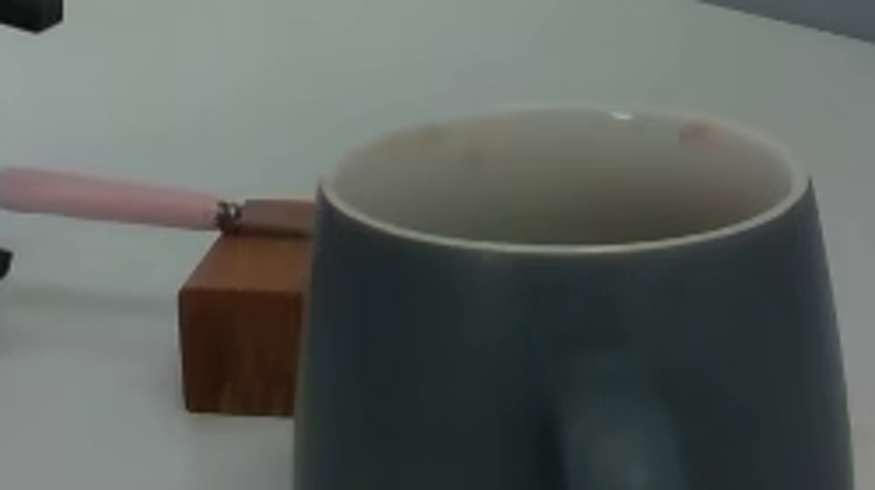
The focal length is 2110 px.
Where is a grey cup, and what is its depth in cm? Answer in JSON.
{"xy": [579, 477], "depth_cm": 28.9}
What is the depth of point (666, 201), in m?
0.36
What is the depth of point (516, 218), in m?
0.37
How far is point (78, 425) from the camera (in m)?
0.47
